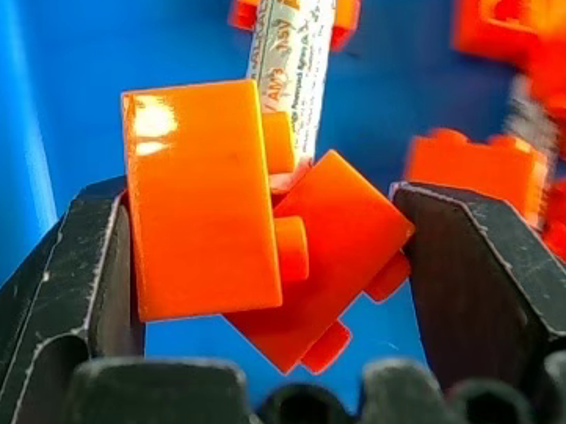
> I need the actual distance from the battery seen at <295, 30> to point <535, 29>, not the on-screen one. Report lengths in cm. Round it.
About 7cm.
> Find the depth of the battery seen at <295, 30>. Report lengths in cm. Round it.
About 14cm.
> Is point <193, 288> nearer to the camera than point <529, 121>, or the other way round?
Point <193, 288>.
